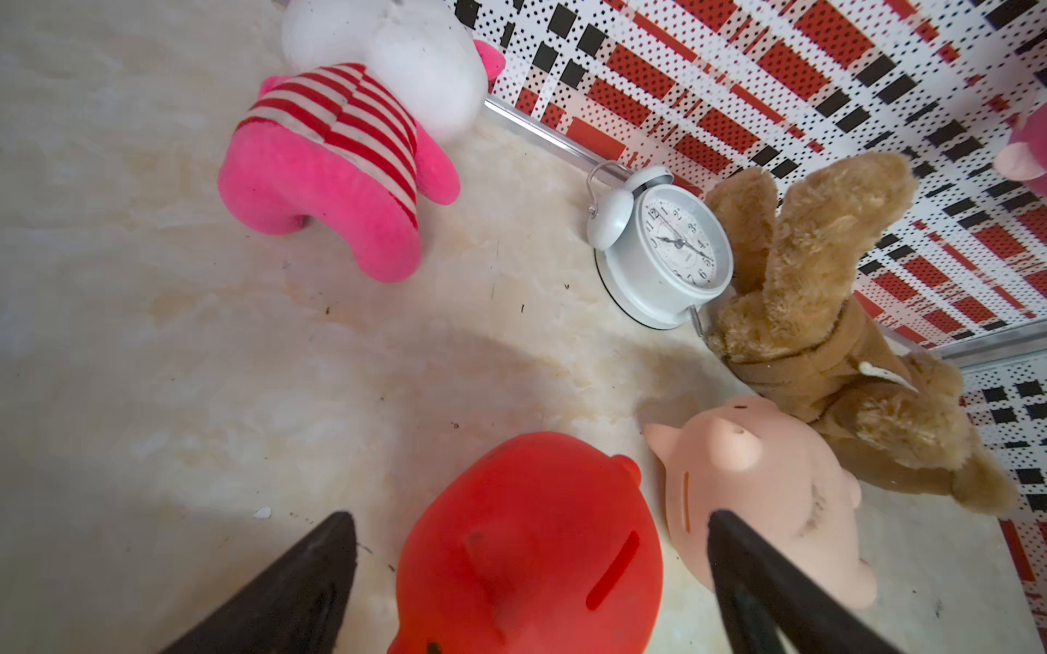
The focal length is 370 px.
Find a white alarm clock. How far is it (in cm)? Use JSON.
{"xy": [656, 235], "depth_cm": 30.8}
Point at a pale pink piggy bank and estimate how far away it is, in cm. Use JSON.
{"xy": [747, 461], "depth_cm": 20.8}
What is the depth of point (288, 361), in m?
0.20
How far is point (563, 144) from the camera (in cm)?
40.1
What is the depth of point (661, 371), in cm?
31.8
